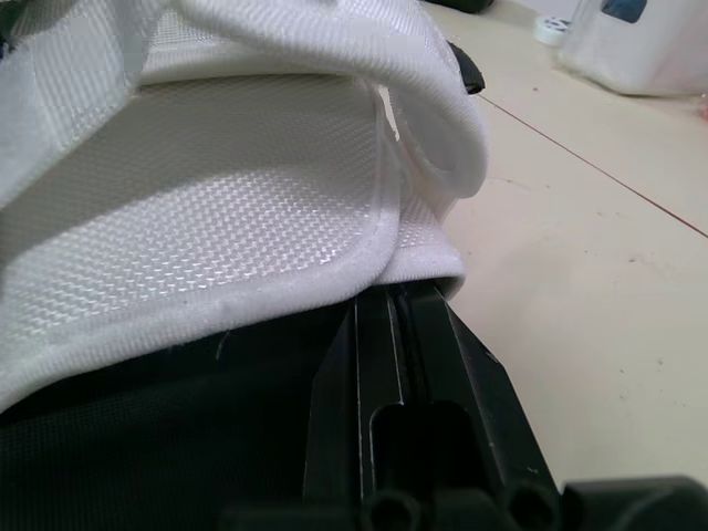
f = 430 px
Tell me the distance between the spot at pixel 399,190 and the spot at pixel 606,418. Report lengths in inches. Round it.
3
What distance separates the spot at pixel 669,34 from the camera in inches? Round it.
13
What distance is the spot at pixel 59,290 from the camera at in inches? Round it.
3
